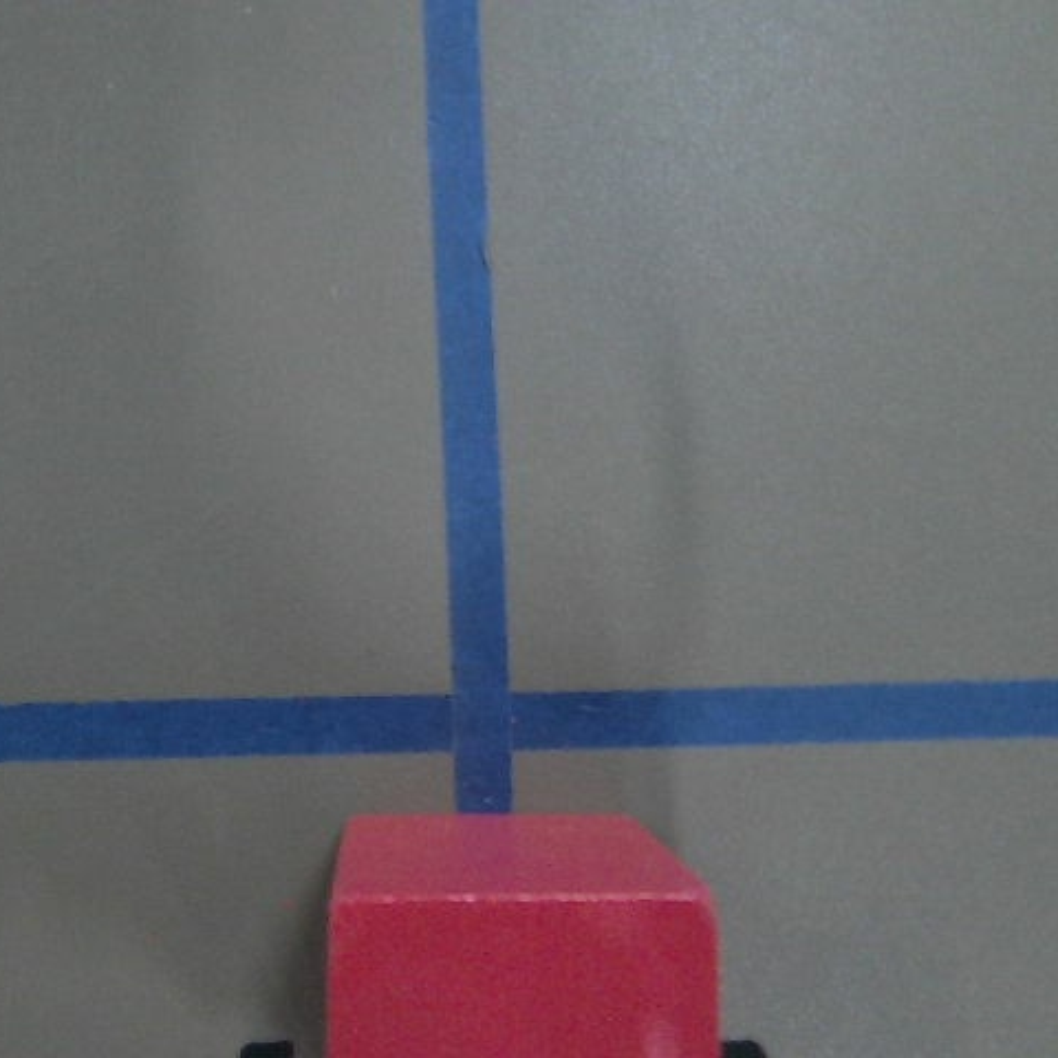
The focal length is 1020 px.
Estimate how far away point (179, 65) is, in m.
0.187
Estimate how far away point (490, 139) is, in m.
0.186
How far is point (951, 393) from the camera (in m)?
0.184
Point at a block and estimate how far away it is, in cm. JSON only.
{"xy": [488, 935], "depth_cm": 12.9}
